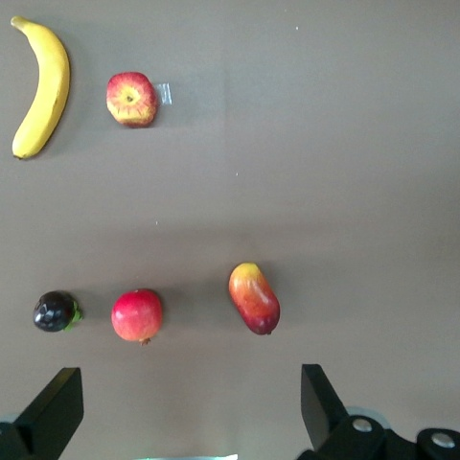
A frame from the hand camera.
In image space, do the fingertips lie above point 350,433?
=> Yes.
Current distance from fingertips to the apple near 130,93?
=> Roughly 419 mm.
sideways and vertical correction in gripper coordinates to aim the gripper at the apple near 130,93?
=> Left by 104 mm and up by 218 mm.
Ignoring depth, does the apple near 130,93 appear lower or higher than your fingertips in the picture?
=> Higher.
